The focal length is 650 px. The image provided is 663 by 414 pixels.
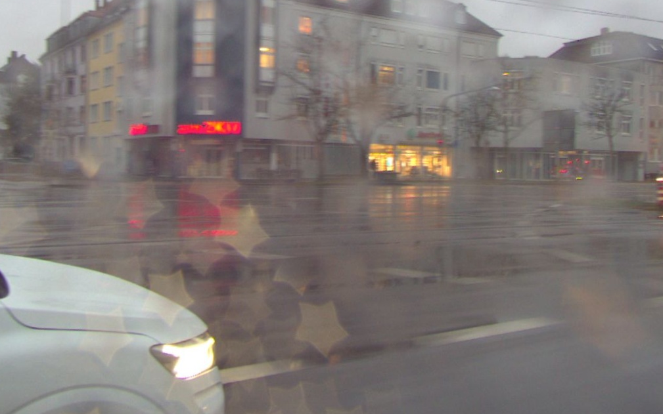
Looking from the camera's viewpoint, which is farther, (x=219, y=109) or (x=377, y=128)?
(x=377, y=128)

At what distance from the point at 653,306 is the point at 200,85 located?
139ft

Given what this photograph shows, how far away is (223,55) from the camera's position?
45825 mm

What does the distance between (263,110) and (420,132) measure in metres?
17.8

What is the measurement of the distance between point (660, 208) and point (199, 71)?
3186 cm

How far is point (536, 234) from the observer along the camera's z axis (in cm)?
2740

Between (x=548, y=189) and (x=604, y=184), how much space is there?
195cm

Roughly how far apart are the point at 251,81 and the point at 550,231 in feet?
89.2

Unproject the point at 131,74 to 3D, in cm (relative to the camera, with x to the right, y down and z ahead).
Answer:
(-1618, -1033, 5026)

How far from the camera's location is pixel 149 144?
56.6m

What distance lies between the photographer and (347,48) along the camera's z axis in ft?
180

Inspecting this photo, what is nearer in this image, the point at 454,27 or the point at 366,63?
the point at 366,63

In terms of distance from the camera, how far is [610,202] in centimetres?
2655

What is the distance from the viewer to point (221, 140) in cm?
4885

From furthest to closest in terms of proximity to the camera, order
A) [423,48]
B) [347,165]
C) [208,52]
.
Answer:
[423,48]
[347,165]
[208,52]

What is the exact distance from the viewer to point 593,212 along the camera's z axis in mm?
26799

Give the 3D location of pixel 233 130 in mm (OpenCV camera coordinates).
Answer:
(-7106, -5339, 46238)

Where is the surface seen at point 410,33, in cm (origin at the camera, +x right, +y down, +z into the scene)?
(697, -1513, 5951)

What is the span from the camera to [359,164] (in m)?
56.5

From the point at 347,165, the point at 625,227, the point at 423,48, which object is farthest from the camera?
the point at 423,48

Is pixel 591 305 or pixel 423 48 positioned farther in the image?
pixel 423 48

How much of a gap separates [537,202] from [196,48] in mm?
27931

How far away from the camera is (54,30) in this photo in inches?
1131
